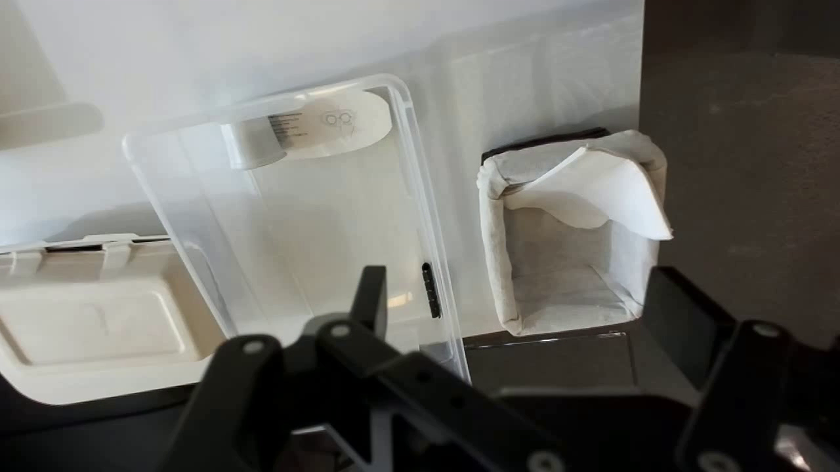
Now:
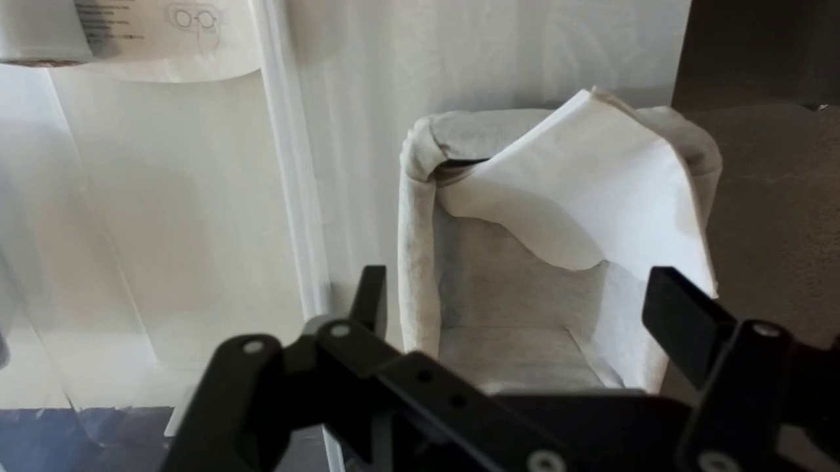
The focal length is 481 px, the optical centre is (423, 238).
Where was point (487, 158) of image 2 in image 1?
[532, 180]
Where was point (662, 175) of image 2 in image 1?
[631, 176]
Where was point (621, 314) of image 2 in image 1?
[625, 252]
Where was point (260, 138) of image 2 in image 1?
[379, 179]
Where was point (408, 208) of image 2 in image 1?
[489, 215]
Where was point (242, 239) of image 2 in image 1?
[371, 243]
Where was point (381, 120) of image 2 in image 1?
[454, 156]
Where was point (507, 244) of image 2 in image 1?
[544, 219]
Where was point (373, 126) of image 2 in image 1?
[449, 160]
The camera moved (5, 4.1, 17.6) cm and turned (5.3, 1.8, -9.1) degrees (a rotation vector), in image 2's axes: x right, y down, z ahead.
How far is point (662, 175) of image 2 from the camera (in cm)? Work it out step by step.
Same point in image 1: (631, 176)
Lens distortion: small
With the camera's turn undone = (631, 176) rotated by (-5.3, -1.8, 9.1) degrees = (616, 253)
Disparity in y = 253 - 175 = 78 px
Pixels from centre = 253 - 238 = 15 px
Depth = (focal length * move down - pixels from centre * move ahead) / disparity = (481 * 4.1 - 15 * 17.6) / 78 = (1972.1 - 264) / 78 = 1708.1 / 78 = 21.9 cm
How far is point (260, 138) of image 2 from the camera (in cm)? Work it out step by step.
Same point in image 1: (379, 179)
Lens distortion: small
With the camera's turn undone = (379, 179) rotated by (-5.3, -1.8, 9.1) degrees = (371, 216)
Disparity in x = 371 - 260 = 111 px
Pixels from centre = 371 - 423 = -52 px
Depth = (focal length * move right - pixels from centre * move ahead) / disparity = (481 * 5 - (-52) * 17.6) / 111 = (2405 - (-915.2)) / 111 = 3320.2 / 111 = 29.9 cm
